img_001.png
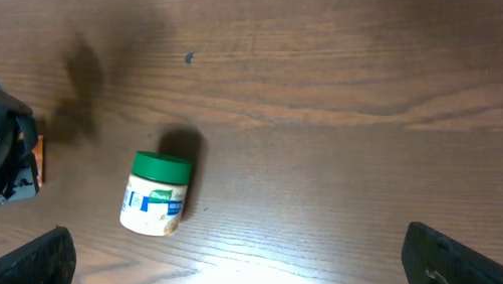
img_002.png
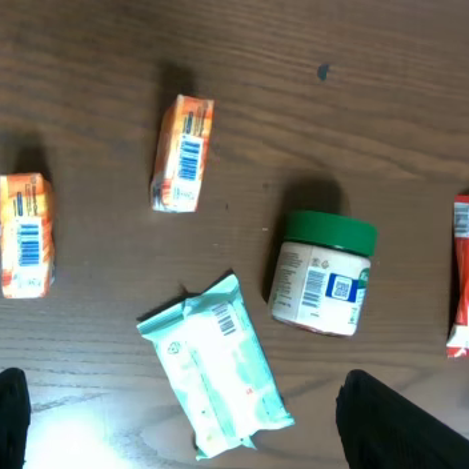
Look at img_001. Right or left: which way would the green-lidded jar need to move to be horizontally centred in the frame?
Right.
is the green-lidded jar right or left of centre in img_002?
Right.
